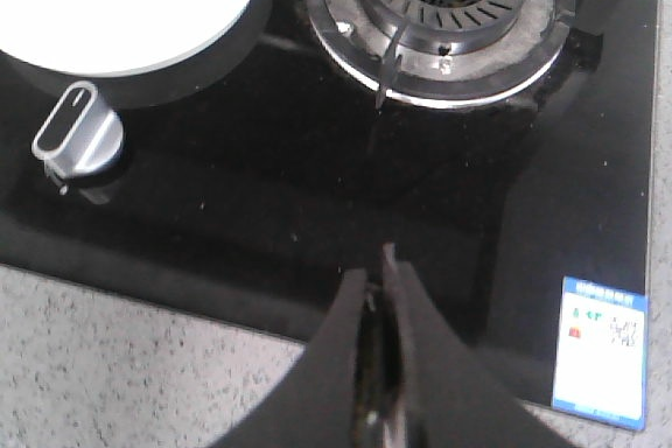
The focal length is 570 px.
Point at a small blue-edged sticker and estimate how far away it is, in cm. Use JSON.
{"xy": [603, 347], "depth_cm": 30.1}
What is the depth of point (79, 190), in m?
0.315
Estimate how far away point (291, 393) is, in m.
0.072
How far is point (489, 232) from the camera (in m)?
0.323
